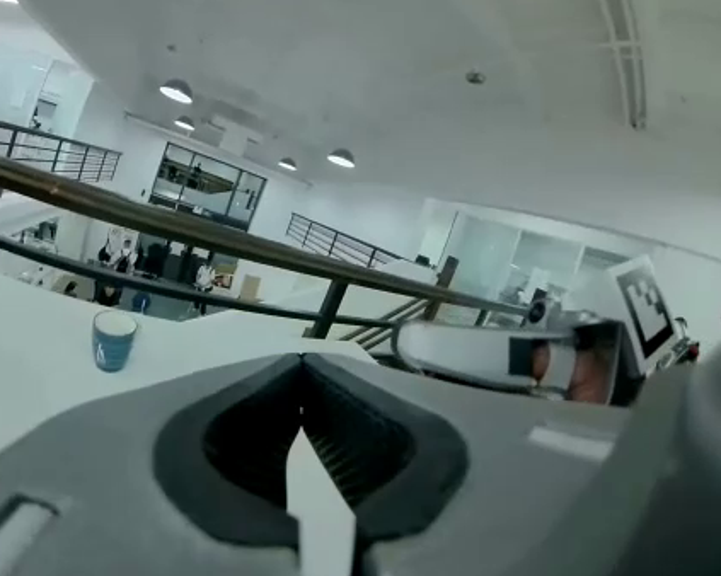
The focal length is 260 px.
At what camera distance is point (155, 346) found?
18.85 inches

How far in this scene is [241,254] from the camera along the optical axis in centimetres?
73.8

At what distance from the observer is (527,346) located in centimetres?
13.5

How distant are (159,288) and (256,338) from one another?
34.3 cm

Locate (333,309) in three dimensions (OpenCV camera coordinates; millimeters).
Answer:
(-110, 90, 1075)

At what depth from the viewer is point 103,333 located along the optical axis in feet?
1.019

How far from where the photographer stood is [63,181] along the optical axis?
34.9cm

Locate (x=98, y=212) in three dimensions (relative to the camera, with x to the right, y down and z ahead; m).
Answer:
(-0.683, -0.170, 0.437)

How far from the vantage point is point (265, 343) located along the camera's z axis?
750 mm

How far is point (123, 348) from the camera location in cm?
34.7

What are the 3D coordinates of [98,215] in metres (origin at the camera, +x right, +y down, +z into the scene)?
(-0.688, -0.162, 0.443)

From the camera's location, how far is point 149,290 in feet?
2.045

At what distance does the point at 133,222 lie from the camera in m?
0.508
